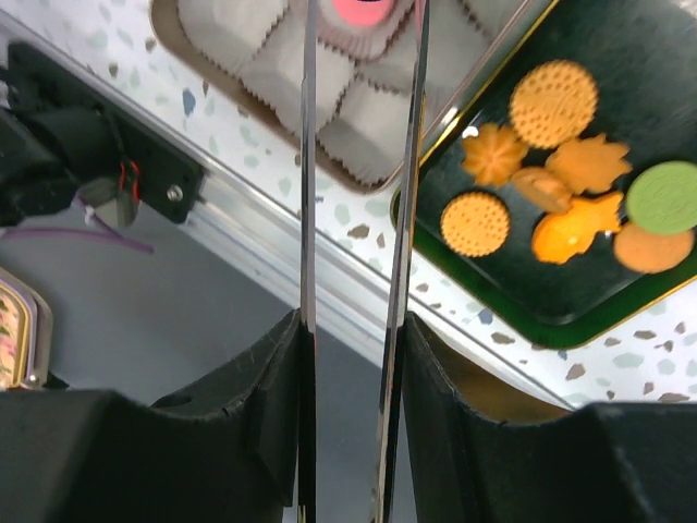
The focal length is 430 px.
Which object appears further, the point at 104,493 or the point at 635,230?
the point at 635,230

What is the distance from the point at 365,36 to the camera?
0.872ft

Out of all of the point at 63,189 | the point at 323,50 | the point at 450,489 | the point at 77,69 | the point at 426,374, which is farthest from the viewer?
the point at 77,69

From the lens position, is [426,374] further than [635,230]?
No

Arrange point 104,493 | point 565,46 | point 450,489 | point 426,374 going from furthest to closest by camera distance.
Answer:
point 565,46 → point 426,374 → point 450,489 → point 104,493

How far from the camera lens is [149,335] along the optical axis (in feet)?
1.708

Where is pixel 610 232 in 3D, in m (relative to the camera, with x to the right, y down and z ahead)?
(0.172, -0.024, 0.288)

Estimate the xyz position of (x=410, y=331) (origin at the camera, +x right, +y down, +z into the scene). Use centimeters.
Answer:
(1.5, 1.8, 12.3)

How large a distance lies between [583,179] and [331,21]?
0.188 m

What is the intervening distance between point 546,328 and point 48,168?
0.385m

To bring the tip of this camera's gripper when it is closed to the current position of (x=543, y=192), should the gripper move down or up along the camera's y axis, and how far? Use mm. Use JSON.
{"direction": "up", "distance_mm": 63}

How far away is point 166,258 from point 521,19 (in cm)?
38.3

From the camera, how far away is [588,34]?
0.782ft

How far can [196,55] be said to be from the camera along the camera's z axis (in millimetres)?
290

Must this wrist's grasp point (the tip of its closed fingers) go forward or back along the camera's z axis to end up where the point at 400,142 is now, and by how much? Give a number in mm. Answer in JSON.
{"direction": "forward", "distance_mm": 150}

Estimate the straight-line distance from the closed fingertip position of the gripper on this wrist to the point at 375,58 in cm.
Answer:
19.0

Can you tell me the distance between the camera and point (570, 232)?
281mm

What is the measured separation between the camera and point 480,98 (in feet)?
0.876

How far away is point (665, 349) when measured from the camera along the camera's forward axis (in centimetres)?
32.2

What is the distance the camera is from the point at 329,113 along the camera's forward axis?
28.4cm

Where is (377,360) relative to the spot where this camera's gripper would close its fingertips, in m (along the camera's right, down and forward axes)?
(0.021, 0.072, 0.271)

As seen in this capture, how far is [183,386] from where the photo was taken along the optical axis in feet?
1.804

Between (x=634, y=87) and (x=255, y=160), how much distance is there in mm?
269

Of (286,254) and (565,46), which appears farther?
(286,254)

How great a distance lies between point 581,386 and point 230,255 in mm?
338

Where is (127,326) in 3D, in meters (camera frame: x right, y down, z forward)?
(-0.284, 0.072, 0.527)

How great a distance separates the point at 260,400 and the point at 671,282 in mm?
301
